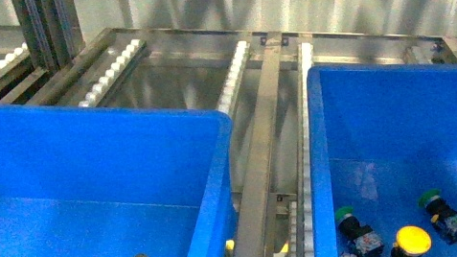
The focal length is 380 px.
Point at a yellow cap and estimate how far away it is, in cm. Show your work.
Position in the image: (413, 238)
Endpoints: (401, 229), (426, 250)
Size in the image = sqrt((426 - 401)**2 + (250 - 229)**2) = 33 px
True size ~ 4.0 cm
Distance from the camera = focal length * true size / size in the image = 380 * 4.0 / 33 = 46.1 cm
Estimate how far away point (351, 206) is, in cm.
58.4
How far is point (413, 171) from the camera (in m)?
0.662
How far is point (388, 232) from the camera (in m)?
0.549
